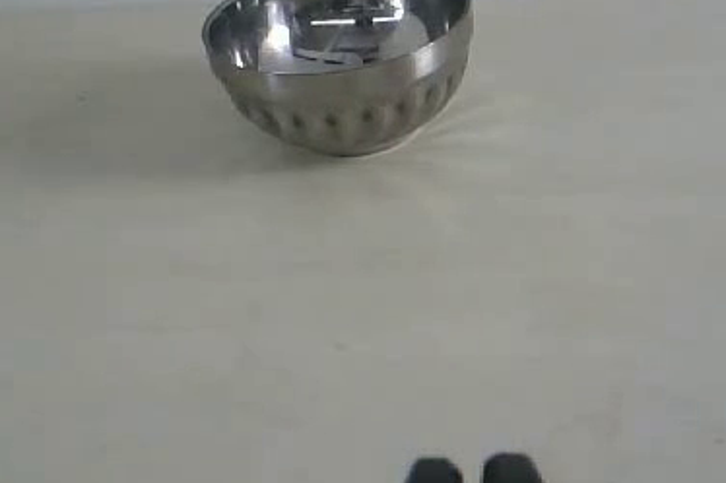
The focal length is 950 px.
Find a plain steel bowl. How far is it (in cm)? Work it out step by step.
Position in the image: (352, 76)
Endpoints: (214, 73), (469, 45)
Size in pixels = √((469 - 214)² + (73 - 45)²) = 257 px
Actual size ≈ 12.4 cm
Depth = focal length · actual size / size in pixels = 950 · 12.4 / 257 = 45.8 cm
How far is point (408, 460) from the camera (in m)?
0.33
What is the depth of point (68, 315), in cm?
41.1
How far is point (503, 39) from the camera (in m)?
0.60
